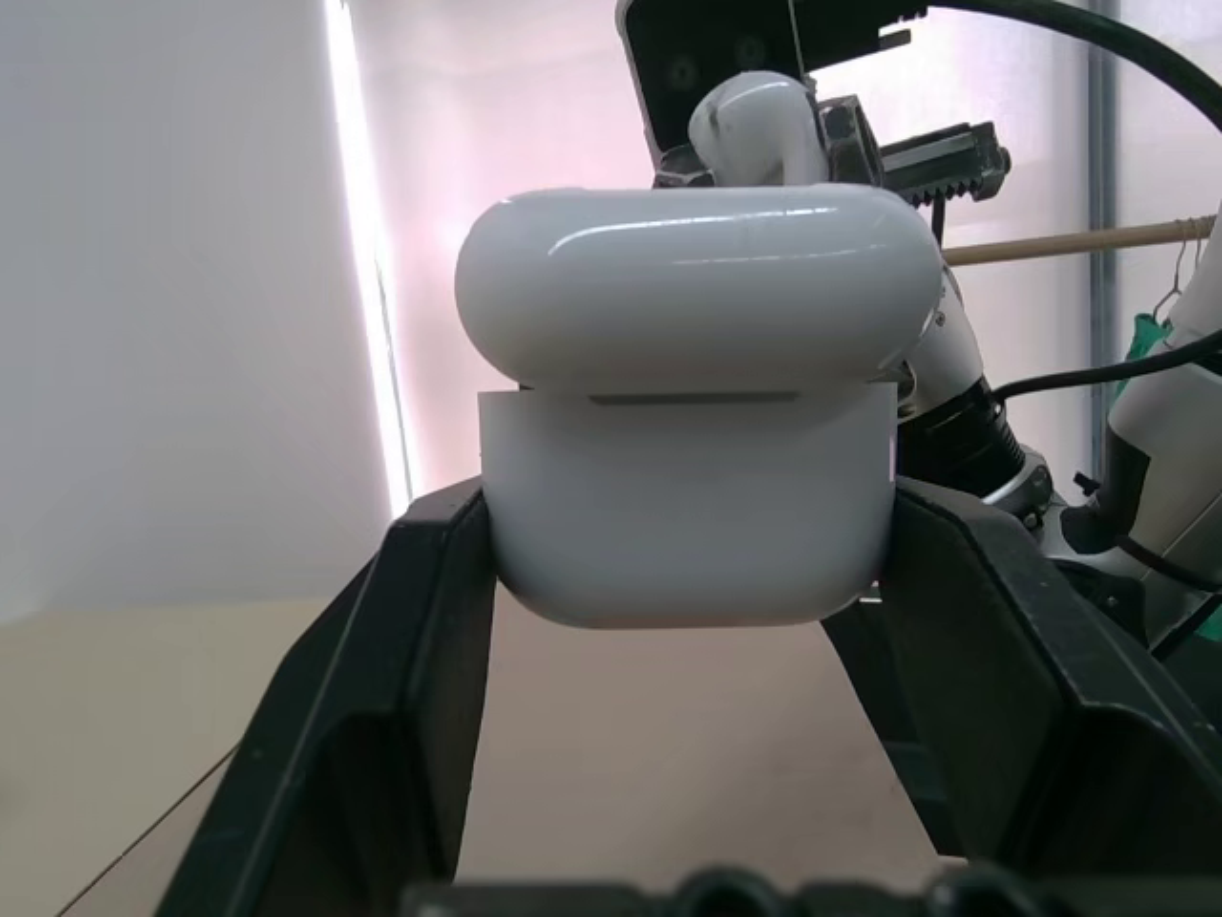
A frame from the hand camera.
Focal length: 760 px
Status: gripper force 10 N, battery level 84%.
Width of the case at (692, 518) please. I need it in inches. Number only. 1.9
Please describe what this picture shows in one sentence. A dark robotic gripper holds a glossy white object with a rounded top above a pale surface, with white and black robotic arms, cables and a translucent partition in the background.
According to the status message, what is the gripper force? 10 N
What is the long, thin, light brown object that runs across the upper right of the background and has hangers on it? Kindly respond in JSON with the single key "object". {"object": "wooden rod"}
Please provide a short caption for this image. Gripper holding a glossy white object
distance camera the case at (692, 518)
I need it in inches. Number only. 3.5
